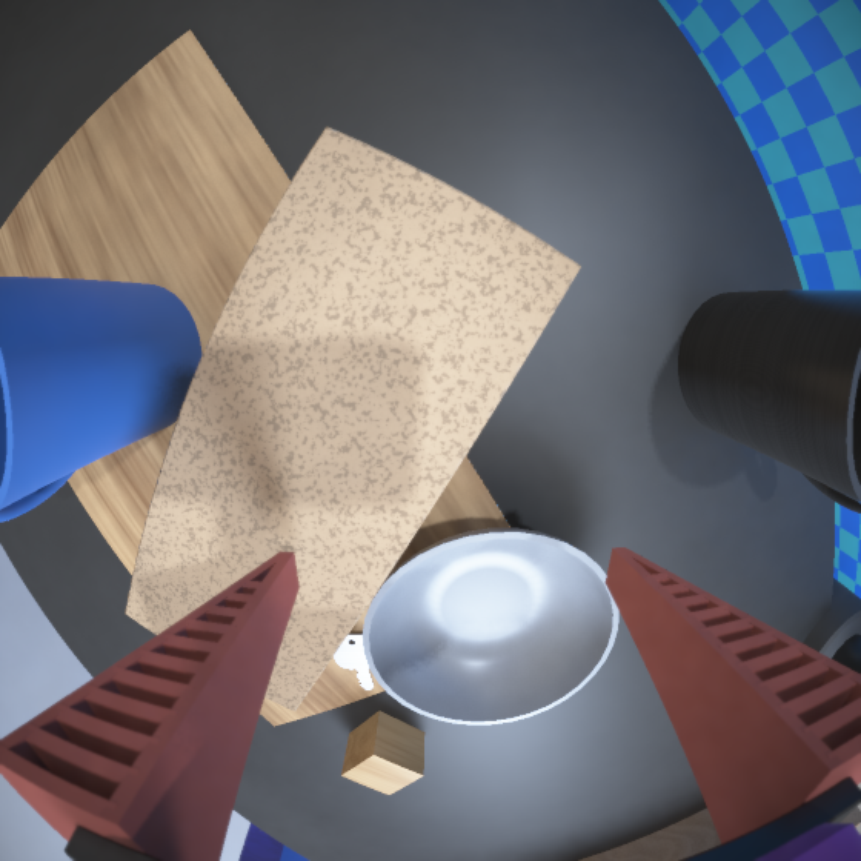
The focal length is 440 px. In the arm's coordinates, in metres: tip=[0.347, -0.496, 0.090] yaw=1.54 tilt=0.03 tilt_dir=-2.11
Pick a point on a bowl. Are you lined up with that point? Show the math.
Bowl: at (489, 626)
Going straight down, the gripper lands at: (448, 478)
Error right in the image ≈ 0.024 m
Error up in the image ≈ -0.082 m
Image right, in the arm's axes = (cos(yaw), sin(yaw)) = (cos(1.54), sin(1.54)) = (0.031, 1.000)
Image up, in the arm's axes = (-sin(yaw), cos(yaw)) = (-1.000, 0.031)
Move = error right × image right + error up × image up = 0.024 × (0.031, 1.000) + (-0.082) × (-1.000, 0.031) = (0.083, 0.021) m
New position = tip + move = (0.347, -0.496) + (0.083, 0.021) = (0.430, -0.475) m
Distance to move = √(0.083² + 0.021²) = 0.086 m
Lined up (within 0.02 m)? 0.086 ≥ 0.02, so no
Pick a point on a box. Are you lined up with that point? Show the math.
Box: at (340, 394)
Going straight down, the gripper lands at: (448, 478)
Error right in the image ≈ -0.032 m
Error up in the image ≈ 0.050 m
Image right, in the arm's axes = (cos(yaw), sin(yaw)) = (cos(1.54), sin(1.54)) = (0.031, 1.000)
Image up, in the arm's axes = (-sin(yaw), cos(yaw)) = (-1.000, 0.031)
Move = error right × image right + error up × image up = -0.032 × (0.031, 1.000) + 0.050 × (-1.000, 0.031) = (-0.051, -0.030) m
New position = tip + move = (0.347, -0.496) + (-0.051, -0.030) = (0.296, -0.526) m
Distance to move = √((-0.051)² + (-0.030)²) = 0.059 m
Lined up (within 0.02 m)? 0.059 ≥ 0.02, so no
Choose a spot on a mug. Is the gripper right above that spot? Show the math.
Mug: at (781, 380)
Going straight down, the gripper lands at: (448, 478)
Error right in the image ≈ 0.110 m
Error up in the image ≈ 0.057 m
Image right, in the arm's axes = (cos(yaw), sin(yaw)) = (cos(1.54), sin(1.54)) = (0.031, 1.000)
Image up, in the arm's axes = (-sin(yaw), cos(yaw)) = (-1.000, 0.031)
Move = error right × image right + error up × image up = 0.110 × (0.031, 1.000) + 0.057 × (-1.000, 0.031) = (-0.054, 0.112) m
New position = tip + move = (0.347, -0.496) + (-0.054, 0.112) = (0.293, -0.384) m
Distance to move = √((-0.054)² + 0.112²) = 0.124 m
Lined up (within 0.02 m)? 0.124 ≥ 0.02, so no
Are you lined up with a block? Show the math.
Block: at (385, 754)
Going straight down, the gripper lands at: (448, 478)
Error right in the image ≈ -0.034 m
Error up in the image ≈ -0.166 m
Image right, in the arm's axes = (cos(yaw), sin(yaw)) = (cos(1.54), sin(1.54)) = (0.031, 1.000)
Image up, in the arm's axes = (-sin(yaw), cos(yaw)) = (-1.000, 0.031)
Move = error right × image right + error up × image up = -0.034 × (0.031, 1.000) + (-0.166) × (-1.000, 0.031) = (0.165, -0.039) m
New position = tip + move = (0.347, -0.496) + (0.165, -0.039) = (0.512, -0.535) m
Distance to move = √(0.165² + (-0.039)²) = 0.170 m
Lined up (within 0.02 m)? 0.170 ≥ 0.02, so no
